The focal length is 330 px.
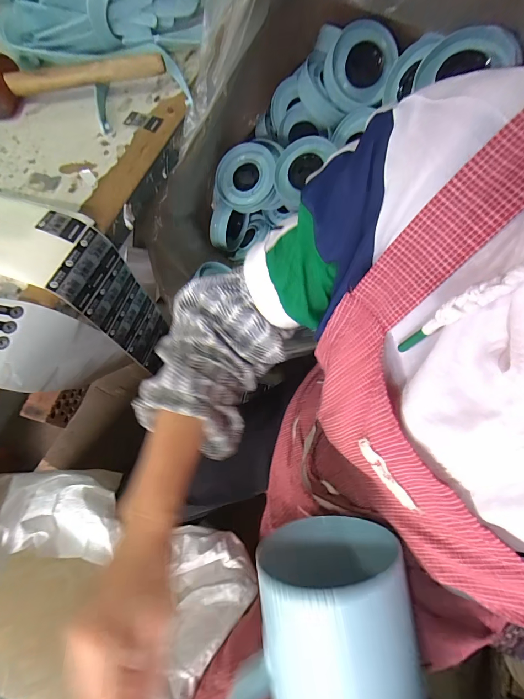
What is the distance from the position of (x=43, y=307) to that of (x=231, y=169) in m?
0.519

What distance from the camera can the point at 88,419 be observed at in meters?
0.930

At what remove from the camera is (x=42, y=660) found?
408 mm

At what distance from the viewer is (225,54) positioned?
0.500 metres

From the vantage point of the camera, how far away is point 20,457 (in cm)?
97.8

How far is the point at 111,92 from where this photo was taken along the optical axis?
562 millimetres

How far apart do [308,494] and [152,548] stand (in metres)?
0.240

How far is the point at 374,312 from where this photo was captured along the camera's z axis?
0.228 metres

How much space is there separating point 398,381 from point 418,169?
0.131 meters

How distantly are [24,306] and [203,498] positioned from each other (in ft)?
1.091

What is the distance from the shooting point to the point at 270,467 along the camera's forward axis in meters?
0.496

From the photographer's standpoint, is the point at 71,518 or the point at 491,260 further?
the point at 71,518

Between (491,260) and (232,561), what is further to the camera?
(232,561)

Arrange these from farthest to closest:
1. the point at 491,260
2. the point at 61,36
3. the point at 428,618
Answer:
1. the point at 61,36
2. the point at 428,618
3. the point at 491,260

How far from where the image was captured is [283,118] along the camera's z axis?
2.469ft

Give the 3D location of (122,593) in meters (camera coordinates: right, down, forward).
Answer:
(-0.092, 0.162, 0.222)

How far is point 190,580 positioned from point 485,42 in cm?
87.6

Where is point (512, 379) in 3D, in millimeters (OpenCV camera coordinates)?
(122, 14, 163)

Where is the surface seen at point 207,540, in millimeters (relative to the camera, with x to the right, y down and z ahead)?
(-76, 269, 470)

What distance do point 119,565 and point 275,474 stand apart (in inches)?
11.17

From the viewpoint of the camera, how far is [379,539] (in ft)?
1.098

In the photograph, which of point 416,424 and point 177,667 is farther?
point 177,667

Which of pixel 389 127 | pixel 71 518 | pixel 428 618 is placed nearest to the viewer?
pixel 389 127
